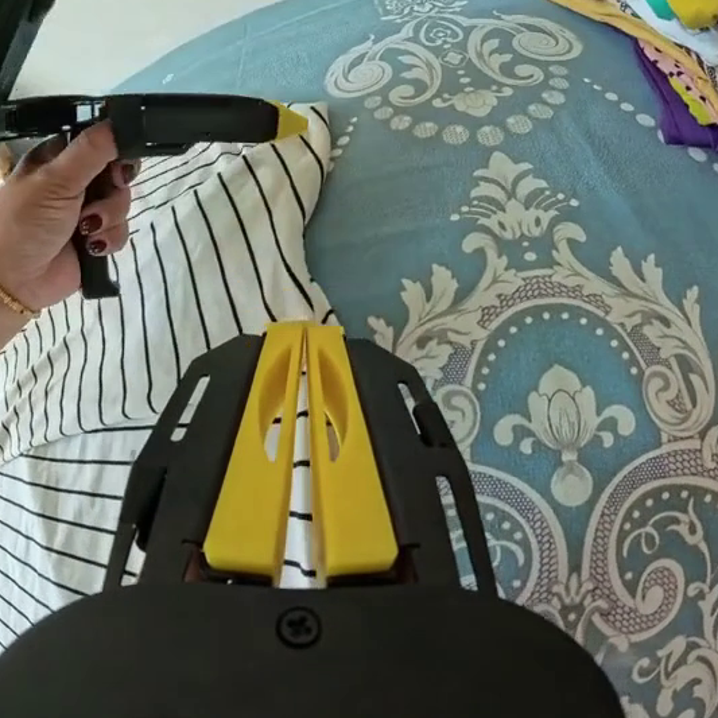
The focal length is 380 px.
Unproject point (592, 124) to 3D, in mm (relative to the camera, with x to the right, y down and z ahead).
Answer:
(226, -210, 278)

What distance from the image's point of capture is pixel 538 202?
10.61 inches

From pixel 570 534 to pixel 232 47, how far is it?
34.13 inches

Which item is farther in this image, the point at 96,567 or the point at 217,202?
the point at 217,202

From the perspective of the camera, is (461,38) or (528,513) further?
(461,38)

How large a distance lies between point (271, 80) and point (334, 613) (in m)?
0.61

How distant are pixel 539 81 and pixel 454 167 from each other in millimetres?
165

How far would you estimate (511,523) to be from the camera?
20.5 cm

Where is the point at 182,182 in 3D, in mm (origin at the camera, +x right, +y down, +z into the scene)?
(-218, -223, 409)

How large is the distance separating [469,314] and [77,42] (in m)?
1.30

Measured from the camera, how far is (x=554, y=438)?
0.21 meters

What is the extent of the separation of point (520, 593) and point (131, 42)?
1366mm

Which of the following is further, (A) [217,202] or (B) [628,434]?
(A) [217,202]

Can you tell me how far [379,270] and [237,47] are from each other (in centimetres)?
62.5

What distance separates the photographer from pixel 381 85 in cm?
37.5

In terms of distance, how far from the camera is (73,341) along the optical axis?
35.8 cm

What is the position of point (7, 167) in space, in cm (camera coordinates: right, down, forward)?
(-108.7, -59.9, 75.1)

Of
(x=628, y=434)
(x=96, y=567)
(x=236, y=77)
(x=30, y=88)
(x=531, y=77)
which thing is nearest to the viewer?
(x=628, y=434)

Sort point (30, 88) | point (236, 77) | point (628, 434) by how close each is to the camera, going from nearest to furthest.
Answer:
point (628, 434)
point (236, 77)
point (30, 88)

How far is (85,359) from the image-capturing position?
1.118ft

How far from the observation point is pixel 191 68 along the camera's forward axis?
57.4 centimetres

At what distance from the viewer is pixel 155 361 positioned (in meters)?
0.31

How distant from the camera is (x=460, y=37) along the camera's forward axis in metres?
0.37
